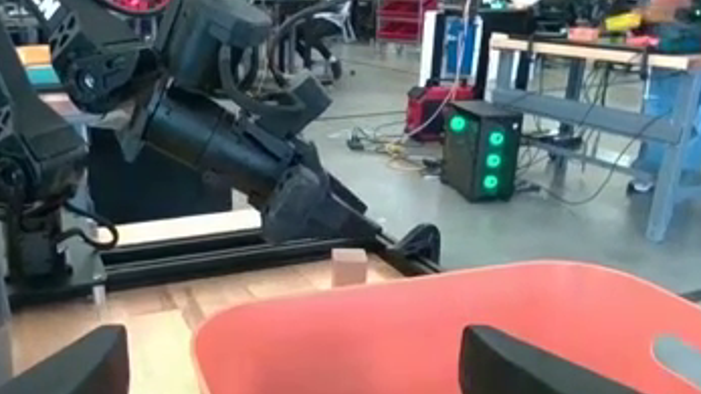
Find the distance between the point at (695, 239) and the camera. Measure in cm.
around 340 centimetres

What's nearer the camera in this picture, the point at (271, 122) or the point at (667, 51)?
the point at (271, 122)

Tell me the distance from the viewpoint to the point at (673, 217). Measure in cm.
around 371 centimetres

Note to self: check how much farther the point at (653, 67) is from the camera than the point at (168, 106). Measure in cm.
around 276 centimetres

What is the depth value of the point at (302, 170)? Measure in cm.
around 49 centimetres

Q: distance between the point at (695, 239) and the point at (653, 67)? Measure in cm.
around 85 centimetres

